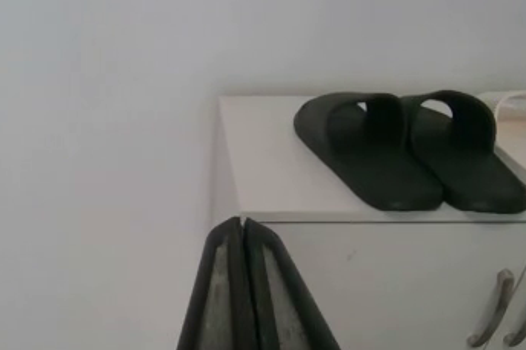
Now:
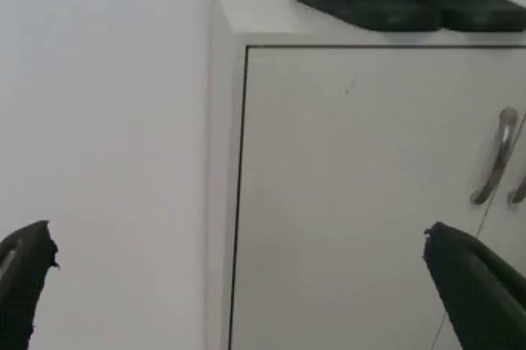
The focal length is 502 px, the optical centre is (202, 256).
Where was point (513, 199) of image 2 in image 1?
[509, 343]
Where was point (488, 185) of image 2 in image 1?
[487, 332]
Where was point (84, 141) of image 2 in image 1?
[88, 233]
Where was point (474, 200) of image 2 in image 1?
[472, 344]
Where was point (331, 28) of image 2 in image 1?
[333, 206]
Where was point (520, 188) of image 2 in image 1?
[518, 334]
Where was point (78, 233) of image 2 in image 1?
[80, 314]
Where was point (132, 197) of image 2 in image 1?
[134, 283]
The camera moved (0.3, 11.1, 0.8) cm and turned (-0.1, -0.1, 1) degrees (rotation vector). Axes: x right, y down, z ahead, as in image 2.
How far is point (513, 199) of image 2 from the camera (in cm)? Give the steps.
Match in image 1: (509, 343)
Lens distortion: small
With the camera's turn undone = (509, 343) rotated by (0.1, 0.1, -1) degrees = (512, 337)
Disparity in y = 337 - 199 = 138 px
Pixels from centre = 337 - 256 = 81 px
Depth = (focal length × move down - pixels from centre × move ahead) / disparity = (502 × 11.1 - 81 × 0.8) / 138 = (5572.2 - 64.8) / 138 = 5507.4 / 138 = 39.9 cm
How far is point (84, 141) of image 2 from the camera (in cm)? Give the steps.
Match in image 1: (88, 233)
Lens distortion: small
With the camera's turn undone = (88, 233) rotated by (0.1, 0.1, -1) degrees = (89, 234)
Disparity in y = 234 - 141 = 93 px
Pixels from centre = 234 - 256 = -22 px
Depth = (focal length × move down - pixels from centre × move ahead) / disparity = (502 × 11.1 - (-22) × 0.8) / 93 = (5572.2 - (-17.6)) / 93 = 5589.8 / 93 = 60.1 cm
